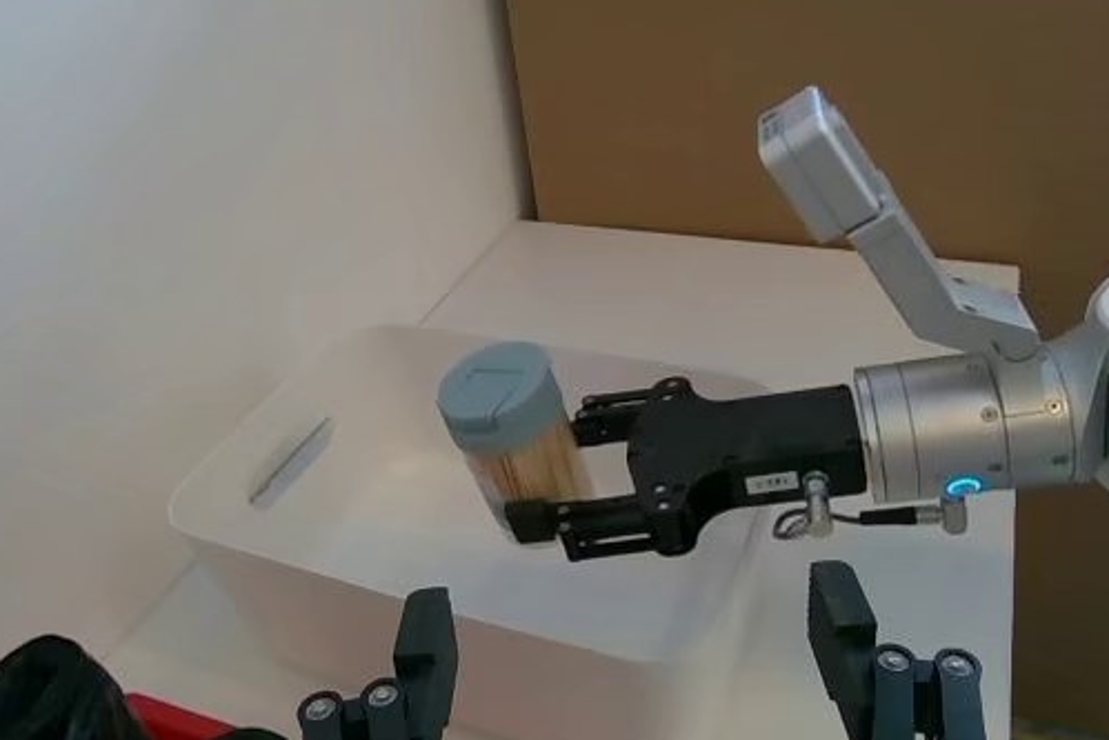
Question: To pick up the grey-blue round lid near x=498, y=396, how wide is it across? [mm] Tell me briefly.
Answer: The grey-blue round lid near x=498, y=396: about 48 millimetres.

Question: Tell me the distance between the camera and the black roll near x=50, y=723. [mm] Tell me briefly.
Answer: 299 millimetres.

